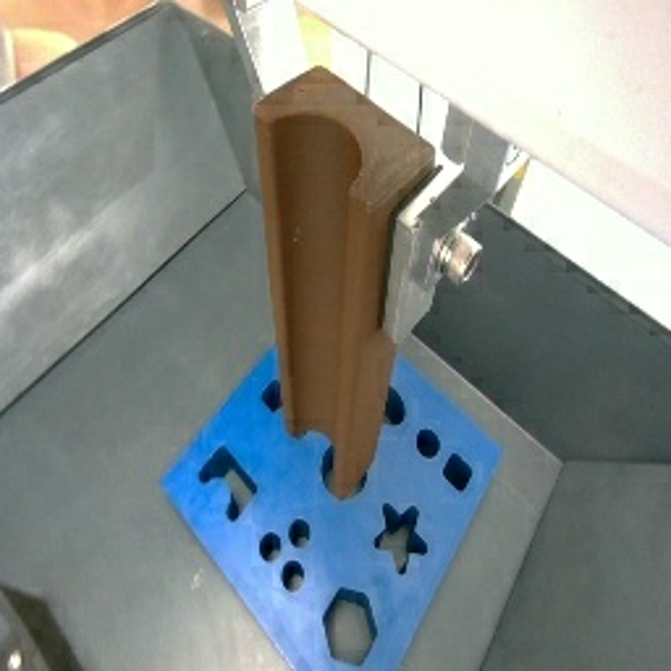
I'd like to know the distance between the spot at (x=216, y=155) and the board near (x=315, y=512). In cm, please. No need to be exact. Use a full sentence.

The distance from the spot at (x=216, y=155) to the board near (x=315, y=512) is 41 cm.

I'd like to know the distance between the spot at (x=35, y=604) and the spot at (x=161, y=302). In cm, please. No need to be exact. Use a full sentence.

The distance from the spot at (x=35, y=604) to the spot at (x=161, y=302) is 27 cm.

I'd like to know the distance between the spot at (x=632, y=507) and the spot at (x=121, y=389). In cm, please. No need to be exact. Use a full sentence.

The distance from the spot at (x=632, y=507) to the spot at (x=121, y=389) is 52 cm.

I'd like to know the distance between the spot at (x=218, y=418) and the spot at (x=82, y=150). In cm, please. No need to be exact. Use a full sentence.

The distance from the spot at (x=218, y=418) to the spot at (x=82, y=150) is 31 cm.

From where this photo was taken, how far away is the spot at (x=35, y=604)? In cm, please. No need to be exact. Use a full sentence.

Looking through the camera, the spot at (x=35, y=604) is about 35 cm away.

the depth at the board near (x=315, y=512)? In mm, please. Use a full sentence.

The z-distance from the camera to the board near (x=315, y=512) is 361 mm.

